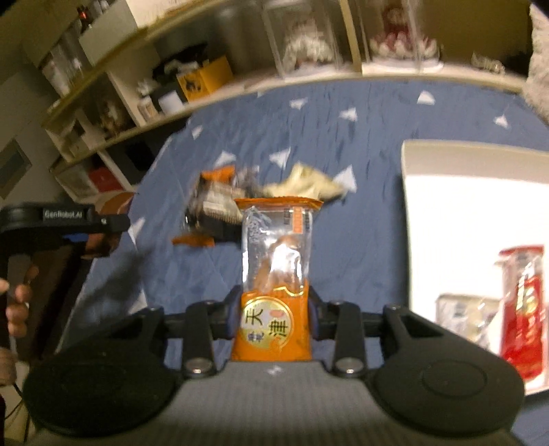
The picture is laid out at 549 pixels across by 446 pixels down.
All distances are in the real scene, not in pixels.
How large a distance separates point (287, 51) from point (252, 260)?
576mm

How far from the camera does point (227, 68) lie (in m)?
0.728

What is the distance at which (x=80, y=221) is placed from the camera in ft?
0.502

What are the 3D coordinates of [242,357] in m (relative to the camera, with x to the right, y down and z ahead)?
(-0.015, 0.057, 0.107)

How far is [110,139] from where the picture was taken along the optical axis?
819mm

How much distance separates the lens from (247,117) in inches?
18.39

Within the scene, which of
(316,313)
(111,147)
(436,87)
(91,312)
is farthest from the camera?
(111,147)

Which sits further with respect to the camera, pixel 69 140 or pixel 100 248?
pixel 69 140

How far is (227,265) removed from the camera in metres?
0.293

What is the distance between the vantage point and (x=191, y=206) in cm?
28.8

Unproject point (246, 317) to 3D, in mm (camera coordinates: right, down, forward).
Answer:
(-13, 39, 114)

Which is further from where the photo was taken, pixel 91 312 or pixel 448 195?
pixel 91 312

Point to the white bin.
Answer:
(412,223)

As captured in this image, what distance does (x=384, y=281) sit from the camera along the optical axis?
231mm

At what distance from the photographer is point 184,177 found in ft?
1.335

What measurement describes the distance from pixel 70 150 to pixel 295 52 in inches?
46.96

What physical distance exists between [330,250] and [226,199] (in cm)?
13.3

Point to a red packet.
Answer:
(523,302)

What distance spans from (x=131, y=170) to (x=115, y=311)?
90.7cm

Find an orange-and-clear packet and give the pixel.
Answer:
(275, 274)
